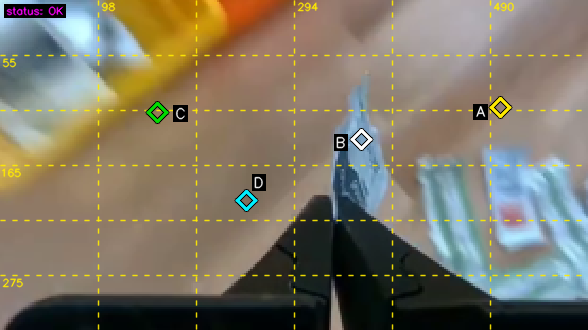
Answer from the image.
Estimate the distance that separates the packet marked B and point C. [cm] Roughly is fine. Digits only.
13
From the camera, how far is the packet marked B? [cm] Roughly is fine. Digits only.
12
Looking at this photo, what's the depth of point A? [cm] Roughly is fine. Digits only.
27
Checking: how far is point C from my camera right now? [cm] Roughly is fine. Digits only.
21
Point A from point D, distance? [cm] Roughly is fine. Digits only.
18
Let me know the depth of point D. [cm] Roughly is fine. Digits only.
21
